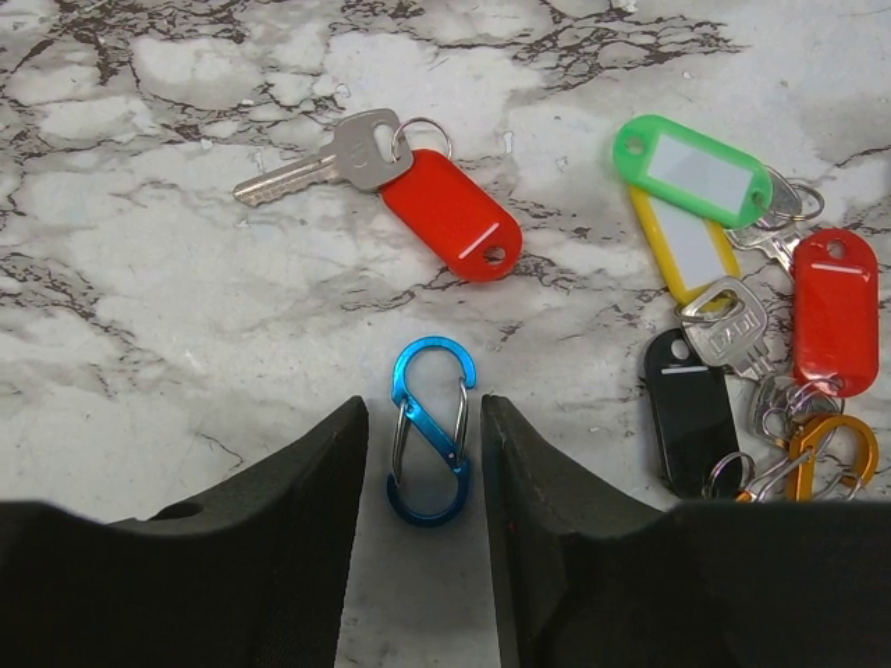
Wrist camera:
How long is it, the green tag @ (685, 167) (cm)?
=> 4.8
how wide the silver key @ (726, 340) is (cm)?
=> 2.9
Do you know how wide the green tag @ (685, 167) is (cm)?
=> 2.2
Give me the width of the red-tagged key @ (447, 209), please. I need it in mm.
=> 21
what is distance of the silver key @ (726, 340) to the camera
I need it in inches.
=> 6.0
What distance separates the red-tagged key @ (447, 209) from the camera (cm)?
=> 15.2
